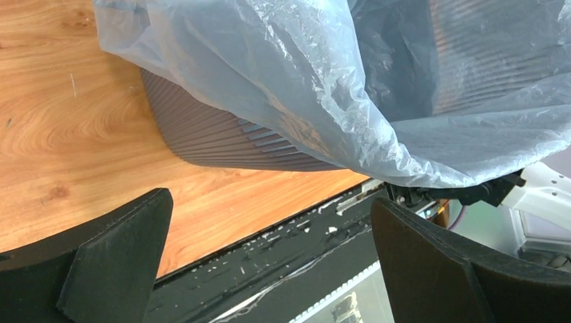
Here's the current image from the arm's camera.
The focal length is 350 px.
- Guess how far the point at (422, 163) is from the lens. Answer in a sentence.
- The point at (422, 163) sits about 13.4 cm away.
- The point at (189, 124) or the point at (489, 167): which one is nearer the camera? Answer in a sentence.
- I'd say the point at (489, 167).
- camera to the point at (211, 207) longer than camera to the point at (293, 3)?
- Yes.
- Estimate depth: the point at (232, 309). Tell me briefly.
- 40.0 cm.
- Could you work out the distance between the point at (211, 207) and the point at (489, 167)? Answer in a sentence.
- It comes to 29.8 cm.
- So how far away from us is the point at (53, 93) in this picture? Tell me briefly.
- Roughly 31.5 cm.
